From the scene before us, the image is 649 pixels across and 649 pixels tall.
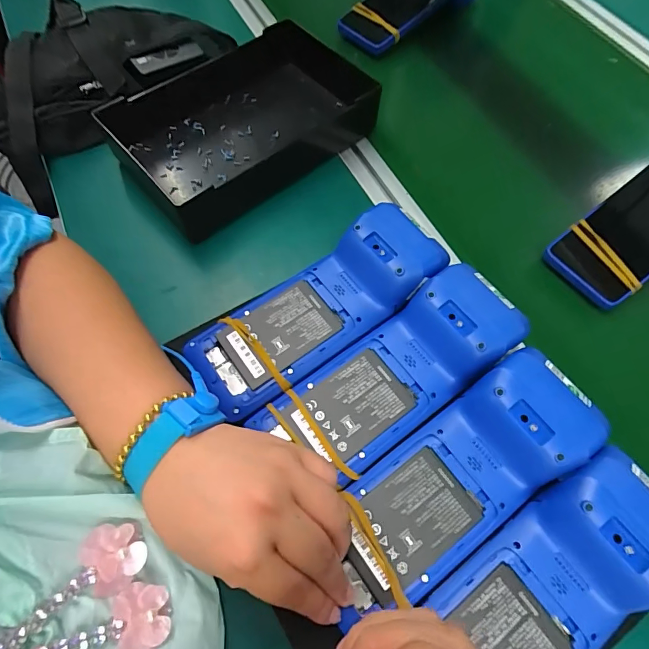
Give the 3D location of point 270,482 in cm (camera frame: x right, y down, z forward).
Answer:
(-2.9, 8.5, 22.5)

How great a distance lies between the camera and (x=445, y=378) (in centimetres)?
32.4

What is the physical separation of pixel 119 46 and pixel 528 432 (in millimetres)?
552

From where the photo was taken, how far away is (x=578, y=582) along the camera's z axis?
0.263m

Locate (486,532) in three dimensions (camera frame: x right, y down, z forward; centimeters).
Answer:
(10.9, 13.9, 28.0)

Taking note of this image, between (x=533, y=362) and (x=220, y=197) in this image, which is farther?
(x=220, y=197)

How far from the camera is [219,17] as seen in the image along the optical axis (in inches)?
24.18

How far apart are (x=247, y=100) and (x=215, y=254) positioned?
218mm

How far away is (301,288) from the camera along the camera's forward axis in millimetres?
361

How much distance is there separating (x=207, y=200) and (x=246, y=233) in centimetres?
5.8

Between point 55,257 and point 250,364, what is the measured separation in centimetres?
16.7

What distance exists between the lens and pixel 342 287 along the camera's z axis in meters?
0.358

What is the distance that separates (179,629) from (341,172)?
0.425m

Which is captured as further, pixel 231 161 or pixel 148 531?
pixel 231 161

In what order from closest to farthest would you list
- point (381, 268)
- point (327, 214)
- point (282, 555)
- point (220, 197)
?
point (282, 555), point (381, 268), point (220, 197), point (327, 214)

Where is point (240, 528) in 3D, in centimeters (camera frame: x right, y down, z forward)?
(-4.2, 10.2, 20.9)

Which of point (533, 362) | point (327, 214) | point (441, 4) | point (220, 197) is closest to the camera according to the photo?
point (533, 362)

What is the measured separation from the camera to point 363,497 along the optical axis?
11.39 inches

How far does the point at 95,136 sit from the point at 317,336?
1.154 ft

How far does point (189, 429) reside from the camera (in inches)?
9.82

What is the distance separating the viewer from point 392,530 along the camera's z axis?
279mm

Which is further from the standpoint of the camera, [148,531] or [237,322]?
[237,322]

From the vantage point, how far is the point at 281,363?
1.083ft
